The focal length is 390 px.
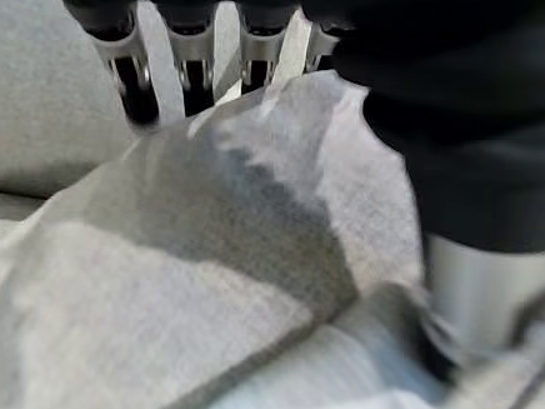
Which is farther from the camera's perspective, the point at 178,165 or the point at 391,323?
the point at 178,165

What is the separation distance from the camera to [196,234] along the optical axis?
0.382 feet

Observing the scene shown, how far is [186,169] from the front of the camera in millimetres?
127

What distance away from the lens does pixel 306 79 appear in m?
0.14

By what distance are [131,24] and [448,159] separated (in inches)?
3.86

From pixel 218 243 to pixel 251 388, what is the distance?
0.04 metres

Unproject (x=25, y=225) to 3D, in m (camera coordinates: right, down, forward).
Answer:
(-0.093, 0.008, 0.142)

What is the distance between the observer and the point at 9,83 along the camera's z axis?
0.26 metres

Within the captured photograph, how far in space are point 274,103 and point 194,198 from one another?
0.04 meters

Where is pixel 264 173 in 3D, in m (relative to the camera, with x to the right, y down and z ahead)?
(-0.003, -0.010, 0.123)

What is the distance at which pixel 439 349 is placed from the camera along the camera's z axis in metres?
0.09

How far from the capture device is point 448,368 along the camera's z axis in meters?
0.09

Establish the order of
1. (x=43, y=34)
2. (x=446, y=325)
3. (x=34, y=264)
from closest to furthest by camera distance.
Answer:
(x=446, y=325) → (x=34, y=264) → (x=43, y=34)

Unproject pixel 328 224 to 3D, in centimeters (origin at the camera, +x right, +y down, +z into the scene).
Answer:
(1.6, 0.6, 11.3)

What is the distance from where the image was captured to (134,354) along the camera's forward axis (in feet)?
0.32

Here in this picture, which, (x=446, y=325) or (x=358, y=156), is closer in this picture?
(x=446, y=325)

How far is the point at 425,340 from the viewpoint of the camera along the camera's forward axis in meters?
0.09

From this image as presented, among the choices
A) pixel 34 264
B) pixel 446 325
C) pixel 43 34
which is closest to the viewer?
pixel 446 325

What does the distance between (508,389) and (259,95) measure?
10.9 cm

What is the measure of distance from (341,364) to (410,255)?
3.4cm

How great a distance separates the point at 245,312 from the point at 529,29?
83mm

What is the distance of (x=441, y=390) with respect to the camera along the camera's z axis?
9.0 cm

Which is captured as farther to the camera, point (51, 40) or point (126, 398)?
point (51, 40)
